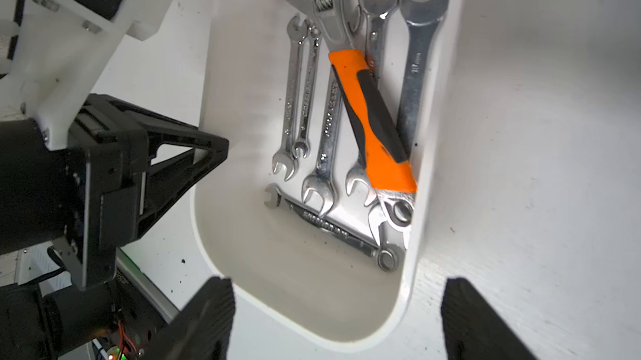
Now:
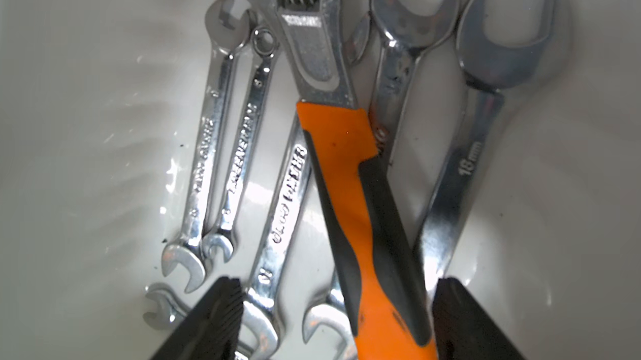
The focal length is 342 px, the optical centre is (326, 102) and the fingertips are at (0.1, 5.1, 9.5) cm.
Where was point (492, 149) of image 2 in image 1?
[427, 57]
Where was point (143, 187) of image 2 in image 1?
[262, 121]
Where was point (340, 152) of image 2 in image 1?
[348, 69]
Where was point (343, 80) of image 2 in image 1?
[347, 37]
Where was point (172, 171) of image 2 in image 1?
[275, 112]
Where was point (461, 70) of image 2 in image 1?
[404, 20]
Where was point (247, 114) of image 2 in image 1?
[309, 72]
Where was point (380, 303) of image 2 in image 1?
[375, 143]
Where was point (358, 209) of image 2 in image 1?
[358, 95]
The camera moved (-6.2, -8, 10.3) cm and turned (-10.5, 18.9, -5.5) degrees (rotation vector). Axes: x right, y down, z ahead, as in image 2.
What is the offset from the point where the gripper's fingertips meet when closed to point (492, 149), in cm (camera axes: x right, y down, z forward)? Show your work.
Match in image 1: (427, 57)
Lens distortion: small
Without the rotation = (427, 57) rotated by (10.5, -18.9, 5.5) degrees = (320, -1)
Disparity in x = 320 - 492 = -172 px
Pixels from centre = 320 - 326 = -6 px
Depth = (focal length * move right - pixels from centre * move ahead) / disparity = (342 * (-6.2) - (-6) * 10.3) / (-172) = (-2120.4 - (-61.8)) / (-172) = -2058.6 / (-172) = 12.0 cm
Right of the camera ~ 5.8 cm
Down from the camera ~ 1.5 cm
Offset = (right, down, depth) - fingertips = (5.8, 1.5, 12.0) - (0.1, 5.1, 9.5) = (5.7, -3.6, 2.5) cm
Between the fingers? no
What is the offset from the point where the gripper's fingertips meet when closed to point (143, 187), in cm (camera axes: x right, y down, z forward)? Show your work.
Match in image 1: (262, 121)
Lens distortion: small
Without the rotation = (262, 121) rotated by (10.5, -18.9, 5.5) degrees = (133, 43)
Disparity in y = 43 - 187 = -144 px
Pixels from centre = 43 - 102 = -59 px
Depth = (focal length * move down - pixels from centre * move ahead) / disparity = (342 * (-8) - (-59) * 10.3) / (-144) = (-2736 - (-607.7)) / (-144) = -2128.3 / (-144) = 14.8 cm
Right of the camera ~ -8.0 cm
Down from the camera ~ 3.4 cm
Offset = (right, down, depth) - fingertips = (-8.0, 3.4, 14.8) - (0.1, 5.1, 9.5) = (-8.1, -1.7, 5.3) cm
Between the fingers? no
